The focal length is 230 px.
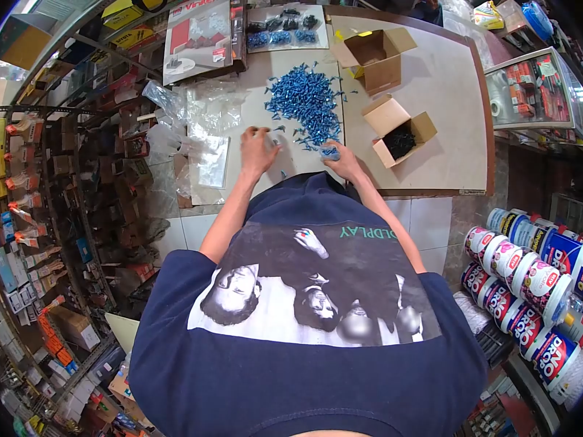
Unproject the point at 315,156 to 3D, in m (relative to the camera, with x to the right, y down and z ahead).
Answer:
(0.068, -0.175, 0.616)

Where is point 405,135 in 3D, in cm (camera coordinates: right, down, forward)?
(32.8, -23.8, 55.0)

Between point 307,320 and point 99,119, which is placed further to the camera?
point 99,119

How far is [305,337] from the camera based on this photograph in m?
0.170

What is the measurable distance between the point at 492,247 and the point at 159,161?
248.4cm

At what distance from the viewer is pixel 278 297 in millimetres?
205

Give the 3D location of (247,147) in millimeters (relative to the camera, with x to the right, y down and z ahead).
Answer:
(-107, -173, 521)

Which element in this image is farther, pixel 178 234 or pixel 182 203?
pixel 178 234

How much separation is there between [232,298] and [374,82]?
0.624m

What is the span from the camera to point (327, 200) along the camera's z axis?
0.342 meters

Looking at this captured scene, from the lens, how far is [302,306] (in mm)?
198

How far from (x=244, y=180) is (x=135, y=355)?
40.9 cm

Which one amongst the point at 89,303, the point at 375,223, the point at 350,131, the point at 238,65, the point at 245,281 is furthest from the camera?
the point at 89,303

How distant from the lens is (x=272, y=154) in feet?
1.820

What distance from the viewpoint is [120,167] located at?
1.248 metres

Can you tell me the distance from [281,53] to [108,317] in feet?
5.013

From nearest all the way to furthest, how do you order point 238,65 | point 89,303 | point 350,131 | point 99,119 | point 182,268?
point 182,268, point 238,65, point 350,131, point 99,119, point 89,303

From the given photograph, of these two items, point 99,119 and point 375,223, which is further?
point 99,119

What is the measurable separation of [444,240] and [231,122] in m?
1.681

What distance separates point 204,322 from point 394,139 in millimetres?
605

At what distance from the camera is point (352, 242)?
29.4 cm

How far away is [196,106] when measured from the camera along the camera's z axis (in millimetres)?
563

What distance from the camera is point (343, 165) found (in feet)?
1.737
